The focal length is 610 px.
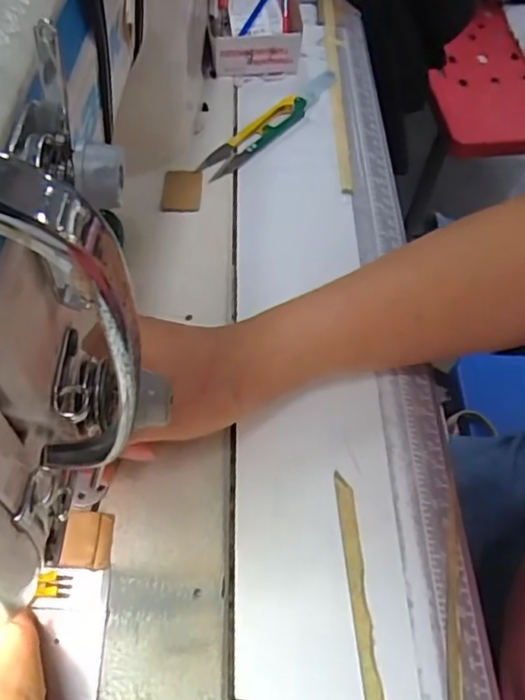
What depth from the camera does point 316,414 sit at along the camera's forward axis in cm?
32.3

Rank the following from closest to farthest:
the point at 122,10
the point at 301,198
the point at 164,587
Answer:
the point at 122,10 < the point at 164,587 < the point at 301,198

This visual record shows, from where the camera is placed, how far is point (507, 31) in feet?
3.453

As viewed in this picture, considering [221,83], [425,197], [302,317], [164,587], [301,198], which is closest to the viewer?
[164,587]

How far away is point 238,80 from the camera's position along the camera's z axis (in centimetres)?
47.1

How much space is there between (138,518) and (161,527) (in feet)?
0.039

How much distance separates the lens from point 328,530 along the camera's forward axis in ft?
0.965

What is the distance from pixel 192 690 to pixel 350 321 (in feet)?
0.586

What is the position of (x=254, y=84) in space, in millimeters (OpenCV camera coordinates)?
(-8, -208, 472)

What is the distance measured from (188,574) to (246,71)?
0.372m

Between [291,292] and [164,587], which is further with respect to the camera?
[291,292]

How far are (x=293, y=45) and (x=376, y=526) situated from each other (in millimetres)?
352

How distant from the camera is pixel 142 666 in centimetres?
25.6

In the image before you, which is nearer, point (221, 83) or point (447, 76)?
point (221, 83)

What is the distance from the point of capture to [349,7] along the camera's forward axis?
0.540 metres

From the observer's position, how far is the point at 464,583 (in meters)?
0.295

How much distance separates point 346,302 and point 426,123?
0.762 metres

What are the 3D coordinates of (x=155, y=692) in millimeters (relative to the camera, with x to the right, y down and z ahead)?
(-45, 142, 252)

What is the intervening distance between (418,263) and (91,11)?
0.202m

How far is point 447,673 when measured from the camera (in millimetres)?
266

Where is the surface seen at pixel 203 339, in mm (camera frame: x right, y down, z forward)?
(-28, -5, 281)

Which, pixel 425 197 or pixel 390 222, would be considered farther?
pixel 425 197

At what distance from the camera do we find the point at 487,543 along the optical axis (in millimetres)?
452
